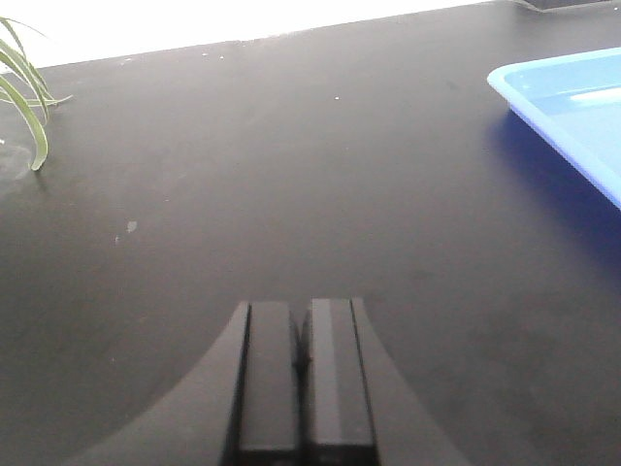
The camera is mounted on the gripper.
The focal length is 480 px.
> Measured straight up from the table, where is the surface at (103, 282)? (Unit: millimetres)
Its height is 0mm.
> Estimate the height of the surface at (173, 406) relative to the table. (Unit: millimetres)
It's 147mm up.
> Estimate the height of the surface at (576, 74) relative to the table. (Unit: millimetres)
Its height is 24mm.
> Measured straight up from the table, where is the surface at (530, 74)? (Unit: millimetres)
Its height is 29mm.
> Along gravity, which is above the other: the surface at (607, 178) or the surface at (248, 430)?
The surface at (248, 430) is higher.
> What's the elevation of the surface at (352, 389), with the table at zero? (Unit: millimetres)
It's 139mm up.
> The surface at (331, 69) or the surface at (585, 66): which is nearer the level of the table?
The surface at (331, 69) is lower.
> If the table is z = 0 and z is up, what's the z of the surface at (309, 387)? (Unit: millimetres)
It's 138mm up.
